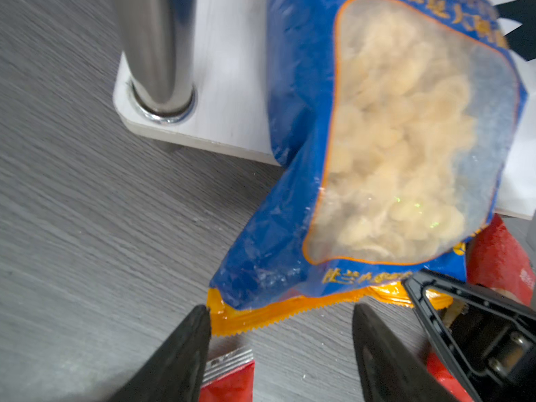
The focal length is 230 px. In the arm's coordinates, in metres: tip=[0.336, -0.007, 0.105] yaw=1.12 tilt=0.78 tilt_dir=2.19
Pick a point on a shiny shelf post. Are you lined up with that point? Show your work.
Shiny shelf post: at (156, 56)
Where the gripper would land if lowered vertically: (226, 282)
Offset right in the image ~ -0.051 m
Offset up in the image ~ 0.087 m
Image right, in the arm's axes = (cos(yaw), sin(yaw)) = (cos(1.12), sin(1.12)) = (0.436, 0.900)
Image up, in the arm's axes = (-sin(yaw), cos(yaw)) = (-0.900, 0.436)
Move = offset right * image right + offset up * image up = -0.051 * (0.436, 0.900) + 0.087 * (-0.900, 0.436) = (-0.101, -0.008) m
Target = tip + move = (0.336, -0.007) + (-0.101, -0.008) = (0.235, -0.015) m
Distance to move = sqrt((-0.101)**2 + (-0.008)**2) = 0.101 m
Lined up (within 0.02 m)? 0.101 >= 0.02, so no
